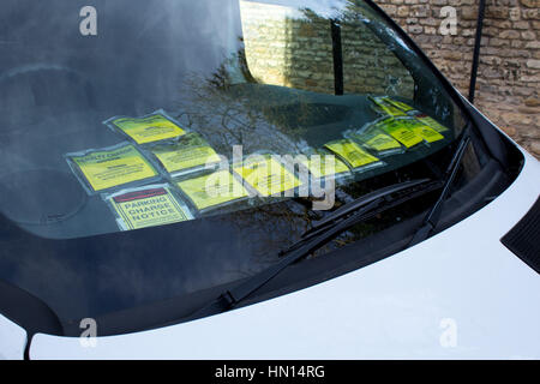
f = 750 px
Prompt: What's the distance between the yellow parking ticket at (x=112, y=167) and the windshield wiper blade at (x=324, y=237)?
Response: Looks like 0.37m.

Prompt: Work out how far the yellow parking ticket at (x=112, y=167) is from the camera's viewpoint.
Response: Somewhere near 1.25m.

